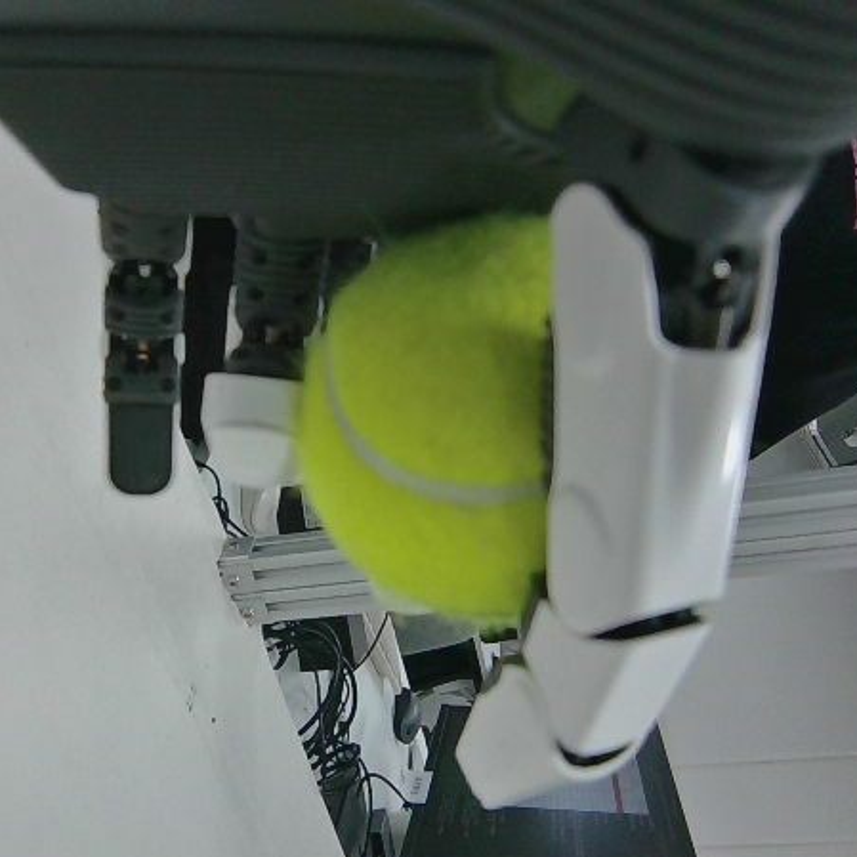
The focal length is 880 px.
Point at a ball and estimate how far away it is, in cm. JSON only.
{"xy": [424, 399], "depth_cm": 10.5}
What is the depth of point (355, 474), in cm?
11.3
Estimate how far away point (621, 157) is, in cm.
7.5
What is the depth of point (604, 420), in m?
0.084
